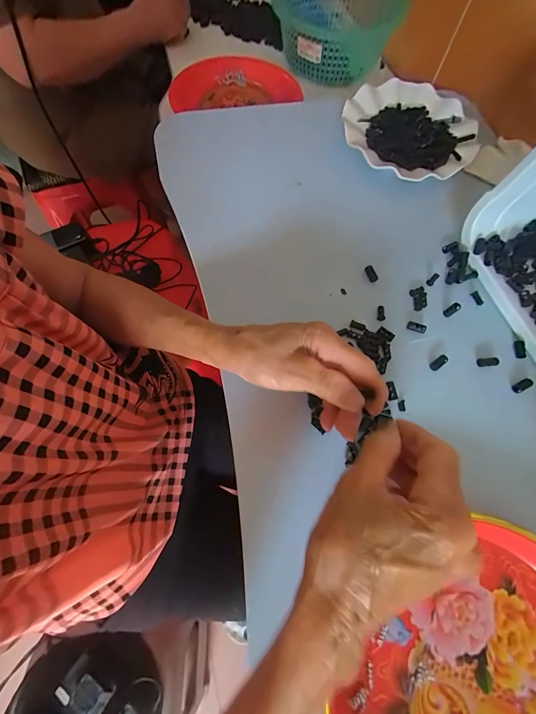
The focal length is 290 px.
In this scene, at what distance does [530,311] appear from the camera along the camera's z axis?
0.311 metres

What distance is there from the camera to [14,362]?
0.581ft

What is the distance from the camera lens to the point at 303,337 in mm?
217

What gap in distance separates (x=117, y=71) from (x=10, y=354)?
922mm

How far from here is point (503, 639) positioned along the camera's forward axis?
0.218 m

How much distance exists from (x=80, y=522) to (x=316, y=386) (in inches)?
8.45

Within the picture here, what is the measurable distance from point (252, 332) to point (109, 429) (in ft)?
0.556

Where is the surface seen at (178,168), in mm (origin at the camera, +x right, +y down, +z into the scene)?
(-160, -336, 524)

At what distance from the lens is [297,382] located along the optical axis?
0.210 meters

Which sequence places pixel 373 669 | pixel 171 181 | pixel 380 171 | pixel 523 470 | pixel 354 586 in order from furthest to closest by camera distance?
pixel 171 181 → pixel 380 171 → pixel 523 470 → pixel 373 669 → pixel 354 586

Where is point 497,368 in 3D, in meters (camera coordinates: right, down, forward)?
(0.236, 0.012, 0.301)

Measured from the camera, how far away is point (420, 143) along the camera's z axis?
1.258 feet

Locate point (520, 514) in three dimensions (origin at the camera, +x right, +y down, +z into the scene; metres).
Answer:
(0.219, 0.137, 0.254)

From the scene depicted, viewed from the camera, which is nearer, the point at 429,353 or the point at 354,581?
the point at 354,581

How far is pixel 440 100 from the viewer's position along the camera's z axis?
413mm

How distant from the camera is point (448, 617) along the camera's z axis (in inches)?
8.74

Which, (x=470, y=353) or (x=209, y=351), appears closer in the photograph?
(x=209, y=351)

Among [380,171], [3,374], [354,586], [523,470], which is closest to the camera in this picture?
[354,586]

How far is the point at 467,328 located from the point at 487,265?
0.268ft

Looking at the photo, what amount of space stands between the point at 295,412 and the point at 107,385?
17.5cm

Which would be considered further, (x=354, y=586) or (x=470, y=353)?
(x=470, y=353)

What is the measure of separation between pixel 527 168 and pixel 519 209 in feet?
0.208

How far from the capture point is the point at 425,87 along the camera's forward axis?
41.1 cm
